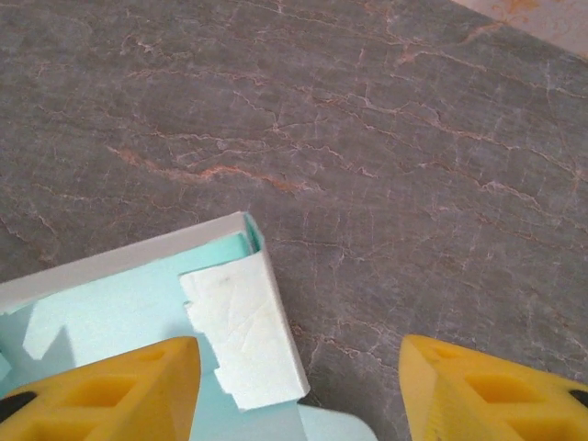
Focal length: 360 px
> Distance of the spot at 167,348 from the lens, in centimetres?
approximately 8.2 centimetres
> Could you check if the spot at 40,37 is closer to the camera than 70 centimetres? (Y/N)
Y
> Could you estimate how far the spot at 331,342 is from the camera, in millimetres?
approximately 236 millimetres
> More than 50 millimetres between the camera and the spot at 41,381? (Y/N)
Y
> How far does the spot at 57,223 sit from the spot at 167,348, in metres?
approximately 0.266 metres
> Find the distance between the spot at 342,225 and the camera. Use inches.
approximately 10.5 inches
